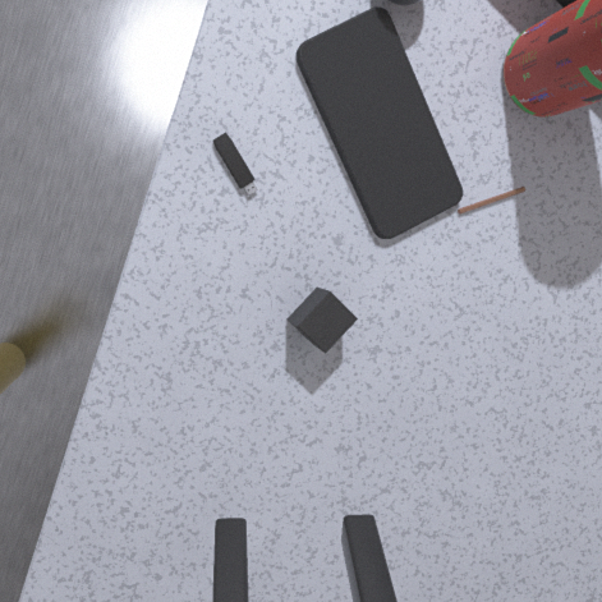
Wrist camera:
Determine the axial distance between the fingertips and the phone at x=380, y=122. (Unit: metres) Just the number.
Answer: 0.311
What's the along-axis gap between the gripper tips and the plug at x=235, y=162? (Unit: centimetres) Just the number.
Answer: 28.9
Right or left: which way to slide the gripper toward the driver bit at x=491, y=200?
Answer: right
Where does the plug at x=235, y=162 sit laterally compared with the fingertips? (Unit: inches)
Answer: left by 0.5
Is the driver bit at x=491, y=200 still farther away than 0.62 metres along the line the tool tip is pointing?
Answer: No
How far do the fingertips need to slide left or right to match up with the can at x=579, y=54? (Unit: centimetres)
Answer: right by 19.5
